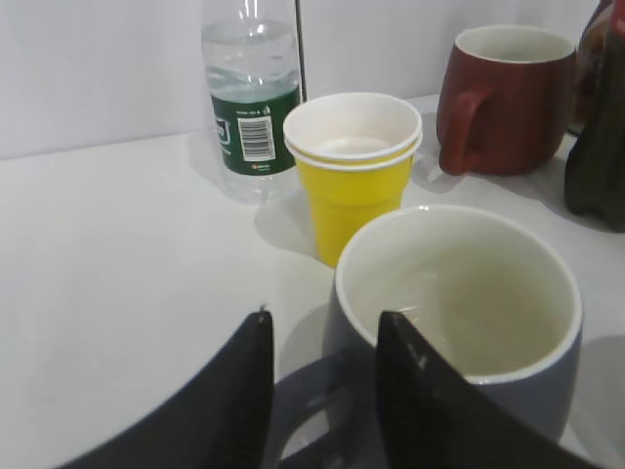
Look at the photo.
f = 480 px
Is there a gray cup in view?

Yes.

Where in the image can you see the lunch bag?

I don't see any lunch bag in this image.

Which of the two, the surface at (145, 51) or the surface at (267, 134), is further from the camera?

The surface at (145, 51).

